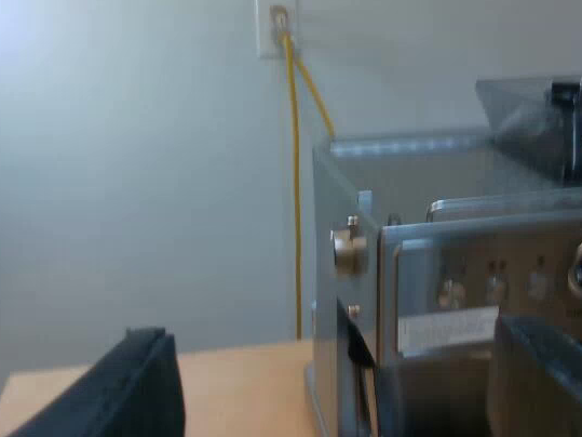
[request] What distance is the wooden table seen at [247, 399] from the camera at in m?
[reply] Roughly 0.8 m.
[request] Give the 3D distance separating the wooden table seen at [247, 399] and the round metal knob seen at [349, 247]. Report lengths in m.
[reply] The distance is about 0.4 m.
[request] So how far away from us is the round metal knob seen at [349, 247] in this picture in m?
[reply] Close to 0.5 m.
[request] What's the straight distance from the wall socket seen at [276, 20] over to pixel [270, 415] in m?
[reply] It comes to 0.8 m.
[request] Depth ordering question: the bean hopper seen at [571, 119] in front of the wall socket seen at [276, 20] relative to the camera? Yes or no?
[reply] yes
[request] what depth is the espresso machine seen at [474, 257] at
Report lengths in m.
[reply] Roughly 0.4 m from the viewpoint.
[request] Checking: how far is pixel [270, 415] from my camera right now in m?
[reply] Somewhere near 0.7 m.
